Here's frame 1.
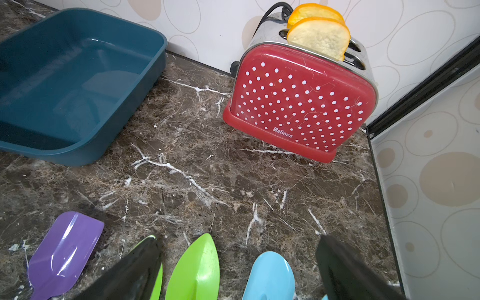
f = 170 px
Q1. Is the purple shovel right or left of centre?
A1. left

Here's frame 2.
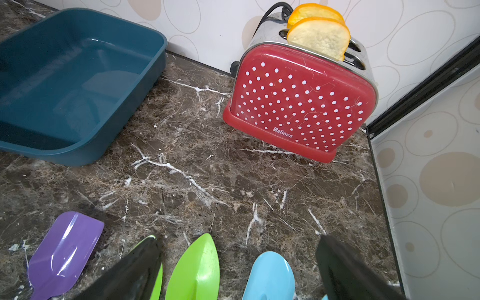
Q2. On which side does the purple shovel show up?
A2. left

